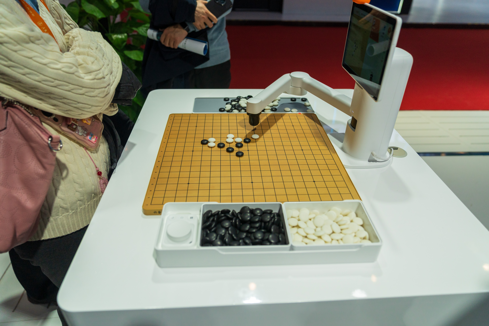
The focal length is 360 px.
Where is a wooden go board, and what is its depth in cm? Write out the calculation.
Location: (253, 173)
Opposite edges: (154, 163), (341, 162)
Size in pixels = √((341 - 154)² + (163 - 162)²) = 187 px
Real size ≈ 40.9 cm
Depth = focal length · real size / size in pixels = 360 · 40.9 / 187 = 78.7 cm
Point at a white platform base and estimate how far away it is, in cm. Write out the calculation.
Location: (354, 160)
Opposite edges: (327, 136), (386, 165)
Size in pixels = √((386 - 327)² + (165 - 136)²) = 66 px
Real size ≈ 14.8 cm
Depth = focal length · real size / size in pixels = 360 · 14.8 / 66 = 80.7 cm
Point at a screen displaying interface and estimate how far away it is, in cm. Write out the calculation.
Location: (368, 46)
Opposite edges: (367, 91), (369, 7)
Size in pixels = √((369 - 367)² + (91 - 7)²) = 84 px
Real size ≈ 16.6 cm
Depth = focal length · real size / size in pixels = 360 · 16.6 / 84 = 71.1 cm
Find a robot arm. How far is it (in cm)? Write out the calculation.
Location: (295, 89)
Opposite edges: (247, 100), (351, 99)
Size in pixels = √((351 - 247)² + (100 - 99)²) = 104 px
Real size ≈ 26.3 cm
Depth = focal length · real size / size in pixels = 360 · 26.3 / 104 = 91.0 cm
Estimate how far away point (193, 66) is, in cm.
124.7
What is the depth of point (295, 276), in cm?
57.2
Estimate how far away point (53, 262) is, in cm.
72.1
